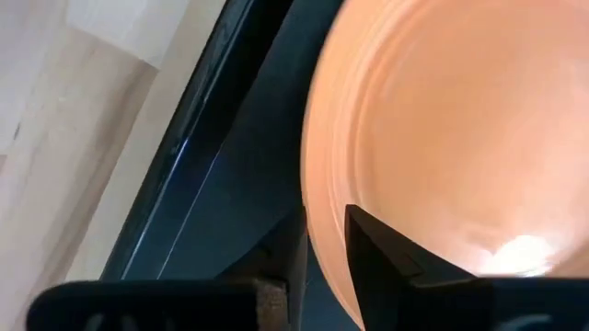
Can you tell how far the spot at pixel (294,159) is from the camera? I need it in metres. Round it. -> 0.15 m
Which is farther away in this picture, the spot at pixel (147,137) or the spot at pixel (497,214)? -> the spot at pixel (497,214)
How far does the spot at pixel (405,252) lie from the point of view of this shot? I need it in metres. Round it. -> 0.07 m
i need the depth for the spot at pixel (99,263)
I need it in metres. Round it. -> 0.15 m
